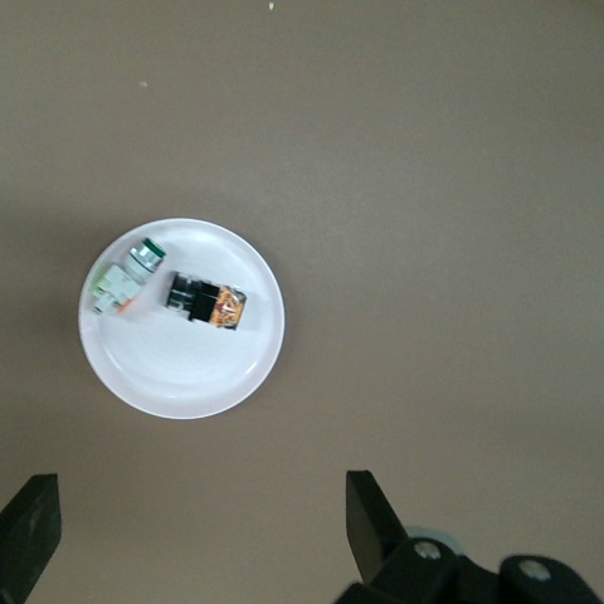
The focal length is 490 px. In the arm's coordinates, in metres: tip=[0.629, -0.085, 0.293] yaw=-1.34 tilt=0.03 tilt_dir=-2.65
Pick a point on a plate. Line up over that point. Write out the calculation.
Plate: pixel (176, 368)
Going straight down, the gripper lands at: (216, 326)
Offset right in the picture ≈ -0.040 m
Offset up in the picture ≈ -0.045 m
Picture right, in the arm's axes = (cos(yaw), sin(yaw)) = (cos(-1.34), sin(-1.34)) = (0.229, -0.973)
Picture up, in the arm's axes = (-sin(yaw), cos(yaw)) = (0.973, 0.229)
Move = offset right × picture right + offset up × picture up = -0.040 × (0.229, -0.973) + (-0.045) × (0.973, 0.229) = (-0.053, 0.029) m
Target = tip + move = (0.629, -0.085) + (-0.053, 0.029) = (0.576, -0.056) m
Distance to move = √((-0.053)² + 0.029²) = 0.060 m
Already lined up (within 0.02 m)? 0.060 ≥ 0.02, so no
